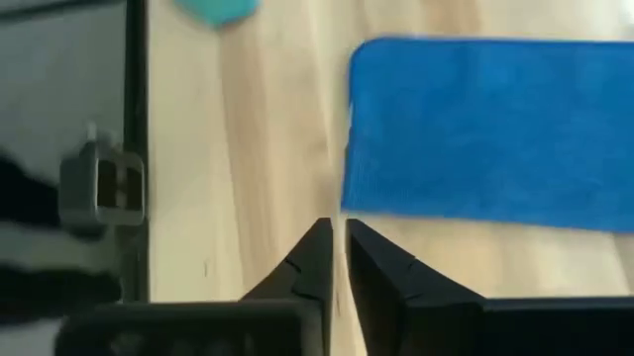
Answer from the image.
### Give me the depth of pixel (73, 115).
Options: 55.2 cm | 12.4 cm | 26.1 cm
26.1 cm

### Tell me how far it is between pixel (381, 111) and pixel (45, 49).
Options: 29.4 cm | 19.1 cm
29.4 cm

### Find the real distance, not the image one, between pixel (354, 265) and pixel (73, 115).
Options: 56.8 cm | 27.8 cm
27.8 cm

